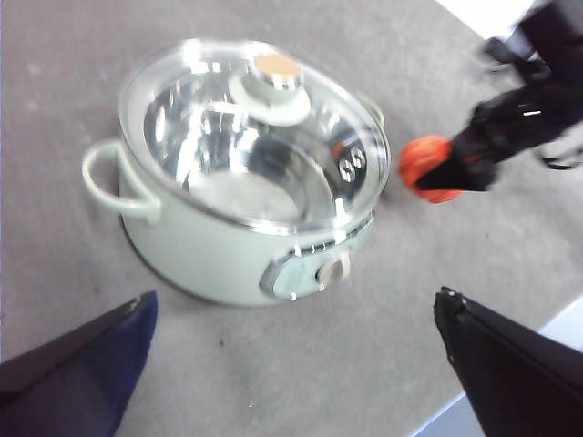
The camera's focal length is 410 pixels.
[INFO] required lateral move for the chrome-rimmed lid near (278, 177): left
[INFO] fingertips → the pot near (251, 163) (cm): 38
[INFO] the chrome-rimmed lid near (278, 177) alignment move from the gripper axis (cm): left by 2, then down by 6
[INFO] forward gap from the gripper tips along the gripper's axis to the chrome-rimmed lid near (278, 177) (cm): 37
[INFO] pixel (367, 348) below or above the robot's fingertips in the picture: below
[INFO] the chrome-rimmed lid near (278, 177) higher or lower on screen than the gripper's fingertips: higher
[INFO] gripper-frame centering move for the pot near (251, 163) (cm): left by 6, then down by 4
